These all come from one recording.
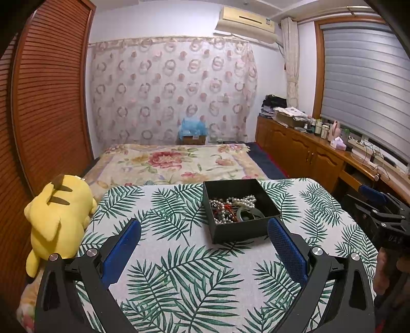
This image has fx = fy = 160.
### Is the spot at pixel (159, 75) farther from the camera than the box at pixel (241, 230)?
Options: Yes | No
Yes

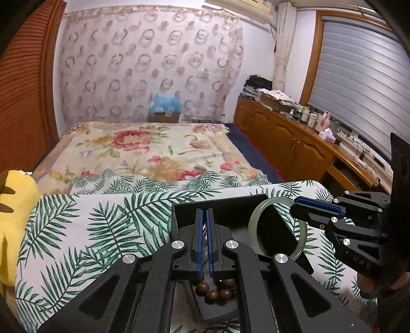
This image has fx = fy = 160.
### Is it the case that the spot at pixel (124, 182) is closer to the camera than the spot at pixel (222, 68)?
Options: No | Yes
Yes

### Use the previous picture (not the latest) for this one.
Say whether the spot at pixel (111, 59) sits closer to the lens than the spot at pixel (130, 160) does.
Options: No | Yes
No

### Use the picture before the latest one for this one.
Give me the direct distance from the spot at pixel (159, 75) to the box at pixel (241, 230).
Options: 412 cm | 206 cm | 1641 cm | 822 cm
206 cm

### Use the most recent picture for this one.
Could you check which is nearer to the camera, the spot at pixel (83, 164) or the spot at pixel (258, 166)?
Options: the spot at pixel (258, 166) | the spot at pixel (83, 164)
the spot at pixel (83, 164)

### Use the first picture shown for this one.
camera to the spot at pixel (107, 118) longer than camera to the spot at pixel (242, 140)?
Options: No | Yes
No

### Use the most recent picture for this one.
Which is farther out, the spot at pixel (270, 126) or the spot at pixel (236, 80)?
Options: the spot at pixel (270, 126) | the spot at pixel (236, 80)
the spot at pixel (236, 80)

